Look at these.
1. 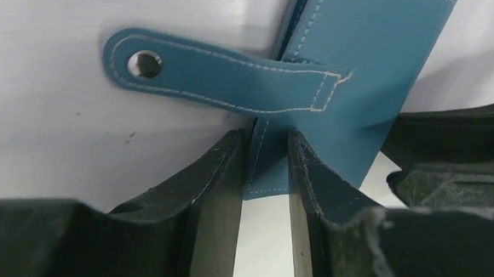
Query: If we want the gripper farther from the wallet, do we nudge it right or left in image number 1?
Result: Left.
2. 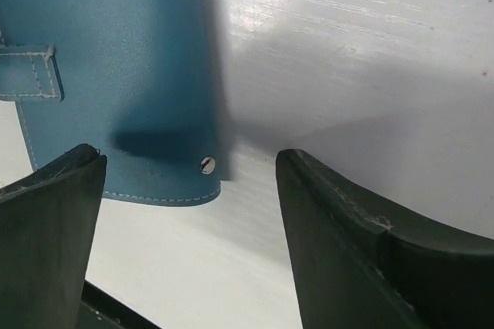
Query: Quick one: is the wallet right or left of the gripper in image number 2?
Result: Left.
